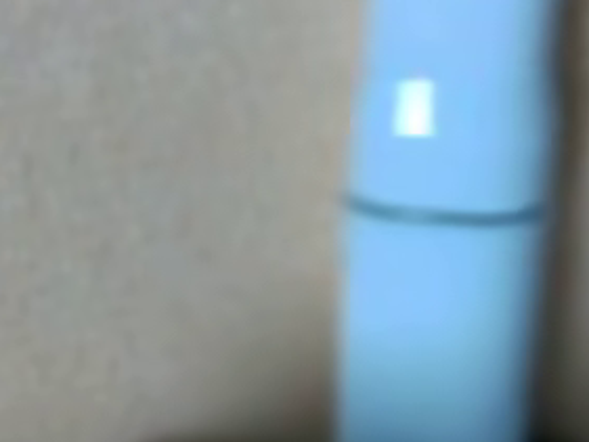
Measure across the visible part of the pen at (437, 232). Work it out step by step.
Physical span ≈ 1.7 cm
Edges: (340, 224), (546, 242)
Apparent span = sqrt((546 - 340)^2 + (242 - 224)^2) = 207 px
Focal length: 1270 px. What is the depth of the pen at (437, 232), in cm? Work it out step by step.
Depth = focal length * physical span / apparent span = 1270 * 1.7 / 207 = 10.4 cm
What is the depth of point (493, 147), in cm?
9.9
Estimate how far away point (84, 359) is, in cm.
12.1
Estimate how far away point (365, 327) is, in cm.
10.6
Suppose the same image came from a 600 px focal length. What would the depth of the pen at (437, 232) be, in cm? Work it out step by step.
Depth = focal length * physical span / apparent span = 600 * 1.7 / 207 = 4.9 cm
